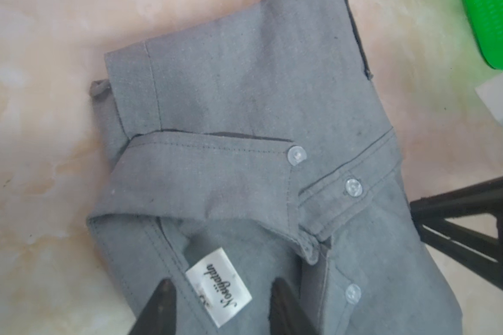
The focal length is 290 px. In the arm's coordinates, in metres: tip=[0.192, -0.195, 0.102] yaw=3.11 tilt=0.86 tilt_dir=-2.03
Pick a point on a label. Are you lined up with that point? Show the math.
Label: at (218, 286)
Spot straight below the gripper: (163, 270)
Offset right in the picture ≈ 0.031 m
Offset up in the picture ≈ -0.009 m
Picture right, in the arm's axes = (cos(yaw), sin(yaw)) = (cos(3.11), sin(3.11)) = (-1.000, 0.032)
Picture up, in the arm's axes = (-sin(yaw), cos(yaw)) = (-0.032, -1.000)
Move = offset right × picture right + offset up × picture up = 0.031 × (-1.000, 0.032) + (-0.009) × (-0.032, -1.000) = (-0.031, 0.010) m
New position = tip + move = (0.192, -0.195) + (-0.031, 0.010) = (0.161, -0.185) m
Length of the move = √((-0.031)² + 0.010²) = 0.033 m
Lined up (within 0.02 m)? 0.033 ≥ 0.02, so no
